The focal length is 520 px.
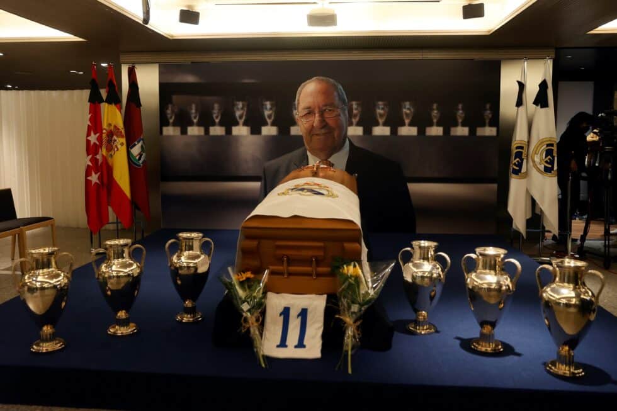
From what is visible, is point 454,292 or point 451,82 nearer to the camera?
point 454,292

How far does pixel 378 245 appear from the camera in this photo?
3.93 meters

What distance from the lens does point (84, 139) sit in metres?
7.80

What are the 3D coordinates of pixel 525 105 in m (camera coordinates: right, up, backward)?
(2.15, 0.99, -5.13)

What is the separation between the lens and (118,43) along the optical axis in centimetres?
543

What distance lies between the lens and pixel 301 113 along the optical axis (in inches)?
161

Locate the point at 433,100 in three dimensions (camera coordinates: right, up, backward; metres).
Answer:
(1.43, 1.20, -5.93)

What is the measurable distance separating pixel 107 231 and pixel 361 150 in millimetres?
4515

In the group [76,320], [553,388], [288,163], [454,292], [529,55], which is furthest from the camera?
[529,55]

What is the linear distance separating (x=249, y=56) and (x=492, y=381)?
4943 mm

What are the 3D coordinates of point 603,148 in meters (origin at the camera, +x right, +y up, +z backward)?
(2.95, 0.57, -5.19)

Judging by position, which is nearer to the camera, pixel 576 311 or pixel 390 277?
pixel 576 311

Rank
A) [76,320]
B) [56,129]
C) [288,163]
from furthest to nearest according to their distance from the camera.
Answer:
[56,129] → [288,163] → [76,320]

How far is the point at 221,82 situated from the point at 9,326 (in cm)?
423

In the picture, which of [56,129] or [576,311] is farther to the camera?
[56,129]

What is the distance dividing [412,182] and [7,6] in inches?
165

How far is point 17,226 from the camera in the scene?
5254 millimetres

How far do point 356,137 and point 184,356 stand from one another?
4.25 metres

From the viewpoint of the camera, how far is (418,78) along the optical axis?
5707 mm

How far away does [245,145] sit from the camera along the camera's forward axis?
19.6ft

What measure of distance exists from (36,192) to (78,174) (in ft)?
2.66

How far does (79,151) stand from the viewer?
7883 millimetres

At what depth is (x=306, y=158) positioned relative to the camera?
4.37 m
